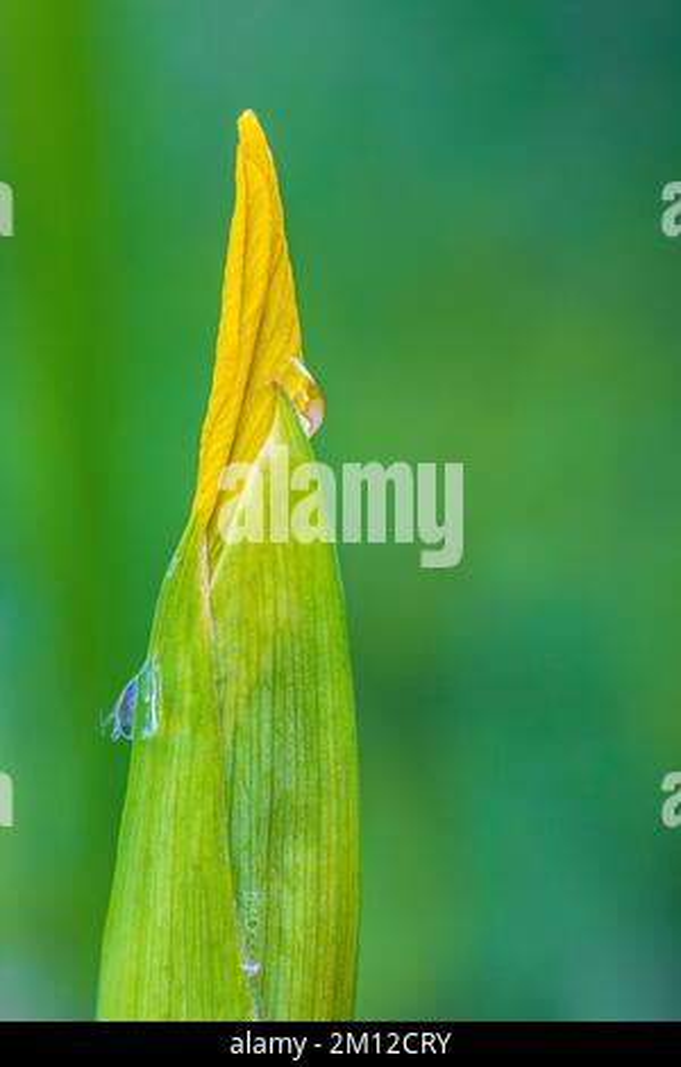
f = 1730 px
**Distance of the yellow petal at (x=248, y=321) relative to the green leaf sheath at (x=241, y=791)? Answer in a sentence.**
From the green leaf sheath at (x=241, y=791) to the yellow petal at (x=248, y=321) it is 1.2 inches.

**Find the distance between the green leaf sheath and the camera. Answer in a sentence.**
Along the camera's viewing axis, the green leaf sheath is 4.3 inches out.

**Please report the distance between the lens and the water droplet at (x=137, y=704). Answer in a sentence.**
Relative to the camera, the water droplet at (x=137, y=704) sits at a depth of 4.3 inches.

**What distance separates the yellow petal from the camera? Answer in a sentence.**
Relative to the camera, the yellow petal sits at a depth of 4.1 inches.

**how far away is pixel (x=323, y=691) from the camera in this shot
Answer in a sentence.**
Pixel (x=323, y=691) is at a depth of 4.3 inches.

